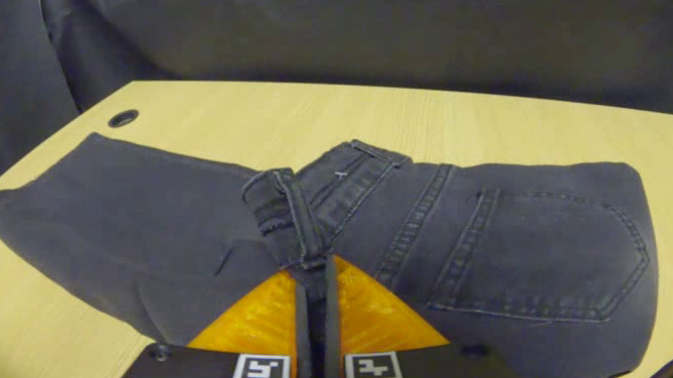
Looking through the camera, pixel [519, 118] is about 38 cm away.
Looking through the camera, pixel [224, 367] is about 7 cm away.
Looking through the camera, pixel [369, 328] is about 10 cm away.
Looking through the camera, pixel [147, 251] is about 23 cm away.
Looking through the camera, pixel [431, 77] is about 43 cm away.
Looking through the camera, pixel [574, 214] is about 22 cm away.
